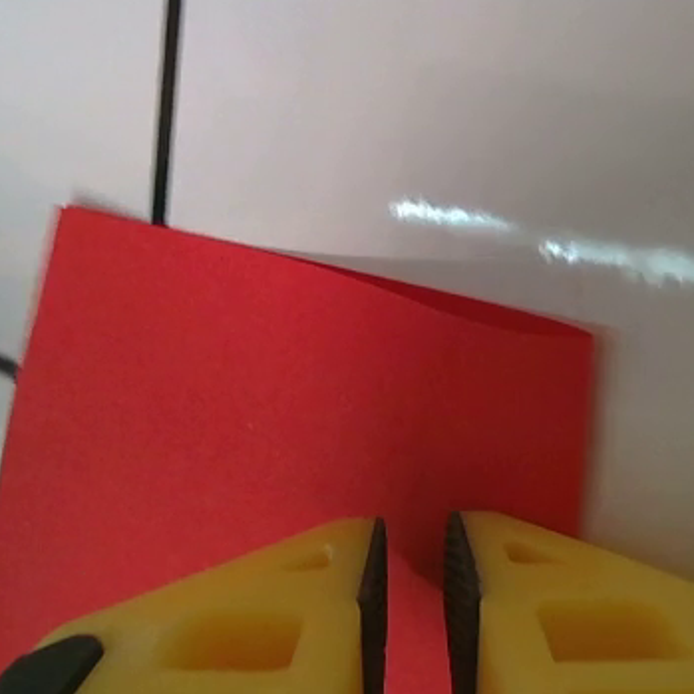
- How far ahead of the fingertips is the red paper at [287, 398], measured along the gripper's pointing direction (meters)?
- Around 0.019 meters
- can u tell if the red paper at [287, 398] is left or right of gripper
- Left
